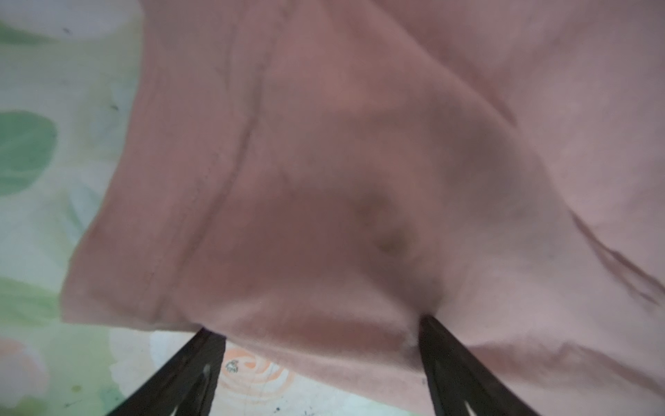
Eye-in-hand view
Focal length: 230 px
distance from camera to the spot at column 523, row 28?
6.6 centimeters.
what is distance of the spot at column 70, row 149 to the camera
6.9 centimeters.
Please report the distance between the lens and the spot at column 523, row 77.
7.0 centimeters.
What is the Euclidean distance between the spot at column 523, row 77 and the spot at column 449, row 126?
2.5 centimeters.
